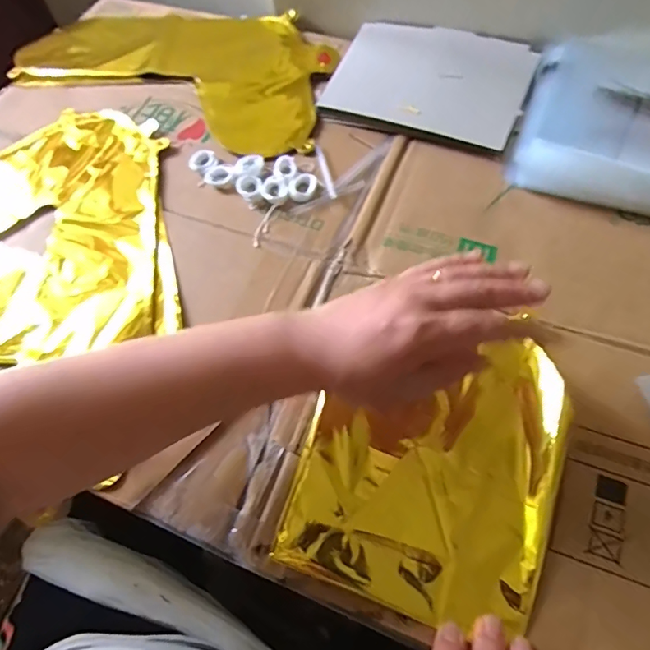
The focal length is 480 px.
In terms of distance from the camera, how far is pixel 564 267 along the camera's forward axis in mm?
410

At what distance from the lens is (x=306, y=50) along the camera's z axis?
586 millimetres

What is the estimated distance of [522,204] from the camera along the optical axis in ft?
1.494

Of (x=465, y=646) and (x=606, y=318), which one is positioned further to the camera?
(x=606, y=318)

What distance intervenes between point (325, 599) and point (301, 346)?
0.170m

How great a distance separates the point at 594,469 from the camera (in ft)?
1.097

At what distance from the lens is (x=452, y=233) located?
441 mm

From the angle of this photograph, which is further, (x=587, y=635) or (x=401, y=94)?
(x=401, y=94)

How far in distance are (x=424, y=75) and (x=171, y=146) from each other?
0.285 metres

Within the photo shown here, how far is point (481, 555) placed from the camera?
0.310m

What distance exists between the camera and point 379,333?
26.9 centimetres

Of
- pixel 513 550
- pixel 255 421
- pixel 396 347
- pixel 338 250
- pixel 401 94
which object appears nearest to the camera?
pixel 396 347

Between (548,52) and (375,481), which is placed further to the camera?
(548,52)

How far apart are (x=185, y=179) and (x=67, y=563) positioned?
40.4cm

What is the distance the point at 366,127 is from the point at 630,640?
0.488 metres

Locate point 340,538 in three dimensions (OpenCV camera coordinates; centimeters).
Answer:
(1.0, 14.4, 31.8)

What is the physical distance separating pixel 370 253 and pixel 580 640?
1.033 ft

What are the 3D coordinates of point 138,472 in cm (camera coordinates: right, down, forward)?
(-13.6, 10.8, 34.4)

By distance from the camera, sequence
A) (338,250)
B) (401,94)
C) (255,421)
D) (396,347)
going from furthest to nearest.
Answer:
1. (401,94)
2. (338,250)
3. (255,421)
4. (396,347)

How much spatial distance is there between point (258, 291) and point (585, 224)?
0.295 meters

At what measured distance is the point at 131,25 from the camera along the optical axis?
640 millimetres

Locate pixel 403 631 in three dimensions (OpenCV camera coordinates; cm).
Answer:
(4.9, 19.2, 29.5)

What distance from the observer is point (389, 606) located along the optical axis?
30.2cm
